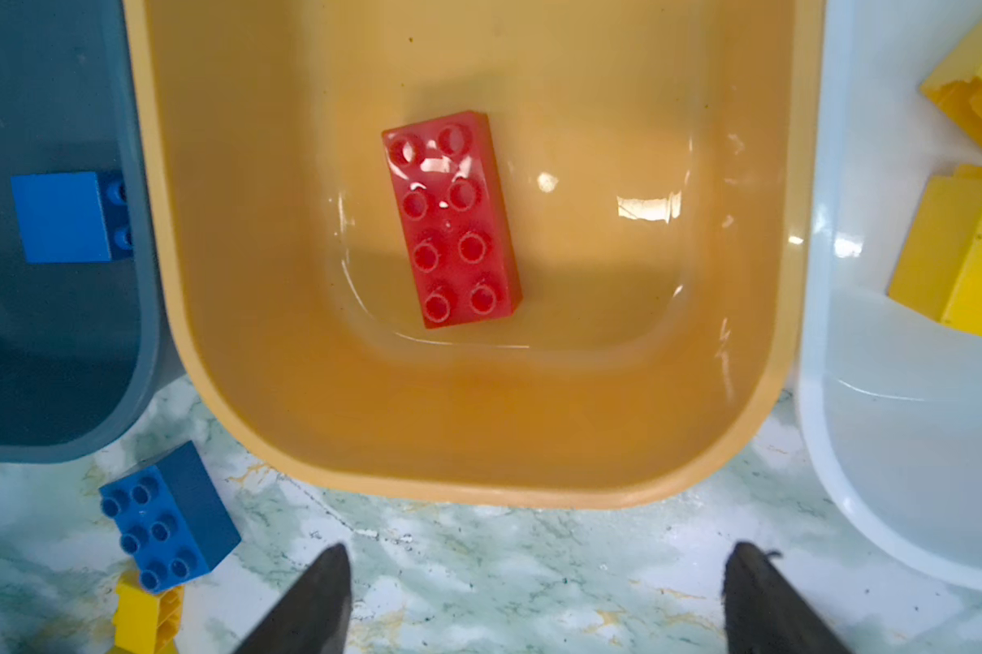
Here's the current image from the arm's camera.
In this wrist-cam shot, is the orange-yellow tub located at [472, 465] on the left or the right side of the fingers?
Measured against the claw, the orange-yellow tub located at [472, 465] lies left.
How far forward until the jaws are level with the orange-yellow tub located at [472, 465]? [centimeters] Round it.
The forward distance from the fingertips along the gripper's pointing direction to the orange-yellow tub located at [472, 465] is 5 cm.
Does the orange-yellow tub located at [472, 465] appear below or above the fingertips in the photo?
The orange-yellow tub located at [472, 465] appears above the fingertips in the photo.
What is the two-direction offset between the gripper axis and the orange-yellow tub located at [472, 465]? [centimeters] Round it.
Aligning the claw with the orange-yellow tub located at [472, 465] in gripper coordinates takes 1 cm to the left and 3 cm down.
